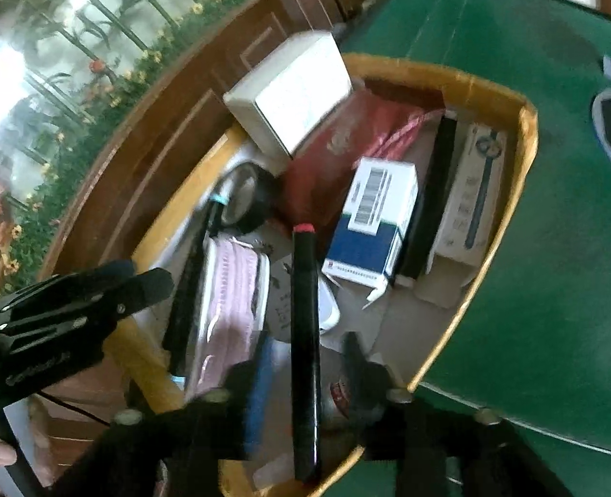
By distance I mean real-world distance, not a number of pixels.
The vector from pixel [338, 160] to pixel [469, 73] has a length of 7.6 inches.
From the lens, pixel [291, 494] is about 4.6 inches away.
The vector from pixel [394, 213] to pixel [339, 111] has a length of 4.7 inches.
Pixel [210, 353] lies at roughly 5.4 inches from the camera.
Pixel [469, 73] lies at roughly 9.2 inches from the camera.
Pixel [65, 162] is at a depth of 24.1 inches.
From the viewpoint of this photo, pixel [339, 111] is 8.9 inches away.
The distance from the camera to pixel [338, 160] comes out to 7.8 inches.
